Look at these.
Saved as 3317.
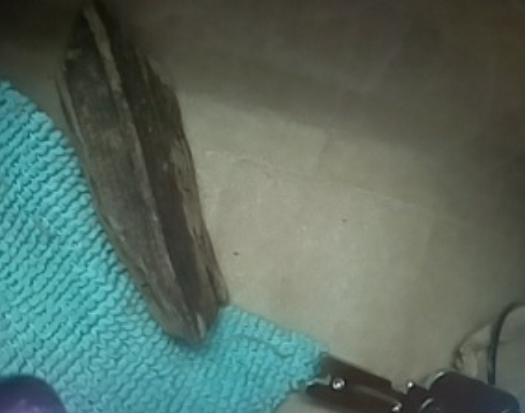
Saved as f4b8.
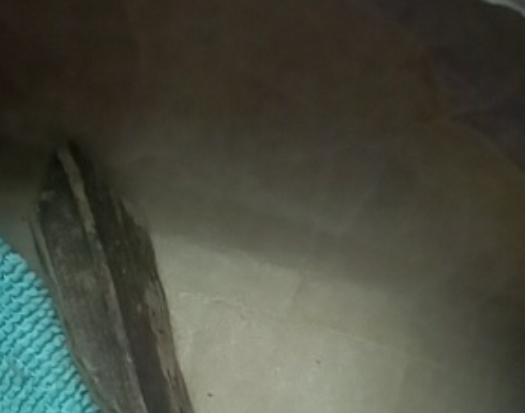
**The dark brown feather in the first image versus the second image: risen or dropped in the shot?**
Risen.

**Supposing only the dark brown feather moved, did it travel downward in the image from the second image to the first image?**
No.

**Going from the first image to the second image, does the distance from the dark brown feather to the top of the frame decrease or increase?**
Increase.

